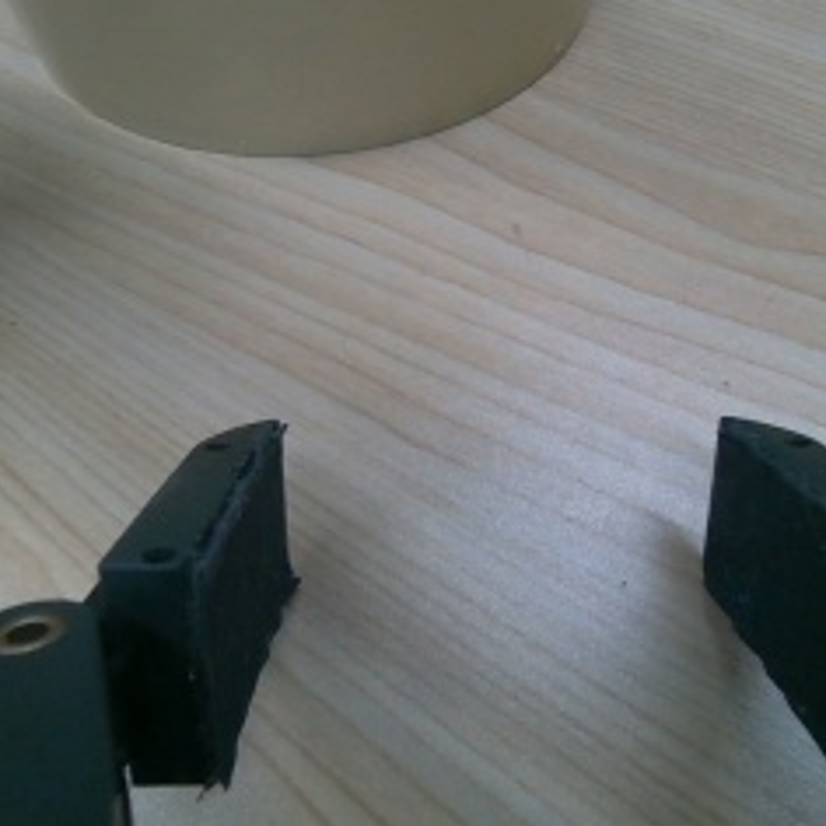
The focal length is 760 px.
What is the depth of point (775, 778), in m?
0.09
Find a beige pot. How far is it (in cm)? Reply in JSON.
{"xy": [250, 78], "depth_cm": 13.6}
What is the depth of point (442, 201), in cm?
14.5
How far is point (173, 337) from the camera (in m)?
0.13
